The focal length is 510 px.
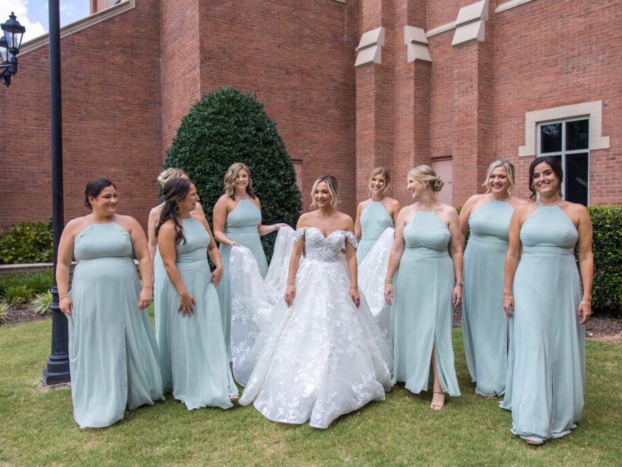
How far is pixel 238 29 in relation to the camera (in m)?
13.9

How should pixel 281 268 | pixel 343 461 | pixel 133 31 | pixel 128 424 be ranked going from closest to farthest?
pixel 343 461, pixel 128 424, pixel 281 268, pixel 133 31

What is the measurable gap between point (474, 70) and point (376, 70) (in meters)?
3.12

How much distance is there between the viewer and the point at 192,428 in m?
4.38

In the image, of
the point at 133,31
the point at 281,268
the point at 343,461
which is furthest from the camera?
the point at 133,31

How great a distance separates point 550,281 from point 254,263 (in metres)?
3.39

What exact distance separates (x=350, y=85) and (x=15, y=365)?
506 inches

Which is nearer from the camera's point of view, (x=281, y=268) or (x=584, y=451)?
(x=584, y=451)

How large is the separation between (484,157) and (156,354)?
10781mm

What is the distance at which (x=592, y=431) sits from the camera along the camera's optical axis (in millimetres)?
4154

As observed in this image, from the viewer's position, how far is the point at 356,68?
51.4ft

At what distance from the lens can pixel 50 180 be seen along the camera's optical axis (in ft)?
44.1

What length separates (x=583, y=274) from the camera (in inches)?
158

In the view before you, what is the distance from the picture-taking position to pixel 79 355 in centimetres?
456

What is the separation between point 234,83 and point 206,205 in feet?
18.7

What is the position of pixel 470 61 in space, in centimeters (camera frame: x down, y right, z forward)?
(-452, 421, 1327)

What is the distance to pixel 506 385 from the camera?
481cm

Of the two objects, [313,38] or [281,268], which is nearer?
[281,268]

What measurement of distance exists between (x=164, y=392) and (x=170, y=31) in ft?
39.3

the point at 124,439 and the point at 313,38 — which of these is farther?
the point at 313,38

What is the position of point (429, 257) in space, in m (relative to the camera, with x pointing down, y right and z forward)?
(0.23, 1.14, 4.86)

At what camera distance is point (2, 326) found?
8715 mm

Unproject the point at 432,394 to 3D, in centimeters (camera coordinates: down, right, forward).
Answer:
(159, 121, 498)
